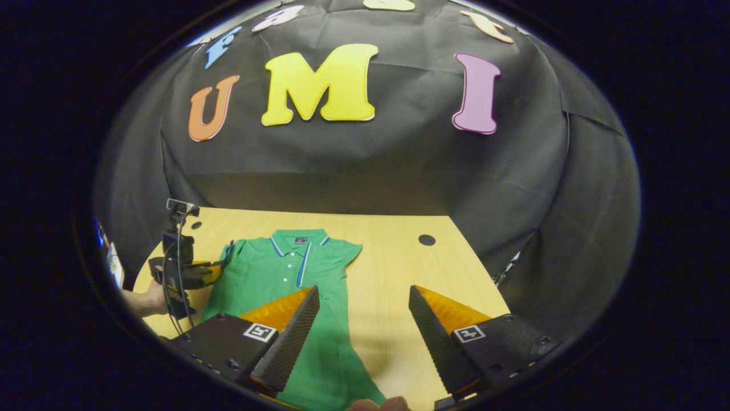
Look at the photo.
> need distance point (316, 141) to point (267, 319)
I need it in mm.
Close to 492 millimetres.
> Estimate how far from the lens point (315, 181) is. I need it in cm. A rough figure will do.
Somewhere near 54 centimetres.
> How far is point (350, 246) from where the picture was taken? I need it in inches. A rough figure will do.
Maybe 19 inches.
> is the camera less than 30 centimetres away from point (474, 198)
No.
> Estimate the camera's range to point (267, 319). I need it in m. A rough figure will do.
Its depth is about 0.08 metres.
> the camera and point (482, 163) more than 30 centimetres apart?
Yes.
